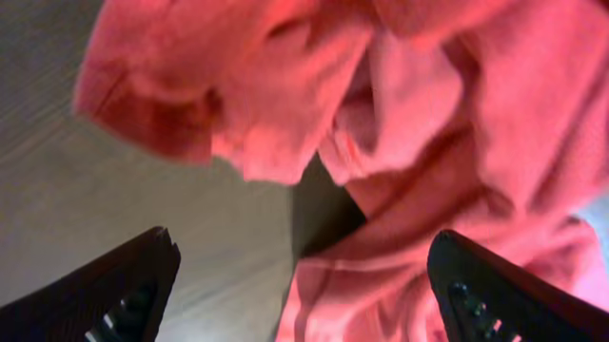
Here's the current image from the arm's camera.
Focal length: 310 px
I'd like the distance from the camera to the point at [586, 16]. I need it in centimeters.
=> Approximately 10 cm
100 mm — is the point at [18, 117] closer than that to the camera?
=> No
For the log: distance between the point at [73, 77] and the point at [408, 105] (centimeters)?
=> Approximately 22 cm
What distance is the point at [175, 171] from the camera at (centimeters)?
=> Approximately 22 cm
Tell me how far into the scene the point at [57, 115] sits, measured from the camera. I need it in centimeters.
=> Approximately 21 cm
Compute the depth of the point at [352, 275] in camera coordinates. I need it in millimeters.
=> Approximately 198 mm
